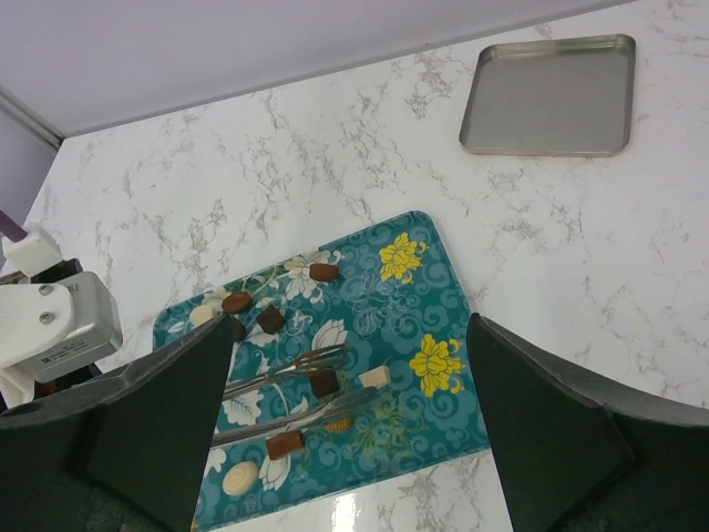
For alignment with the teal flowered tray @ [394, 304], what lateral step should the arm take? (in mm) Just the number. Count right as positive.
49
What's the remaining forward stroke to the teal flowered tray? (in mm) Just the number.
194
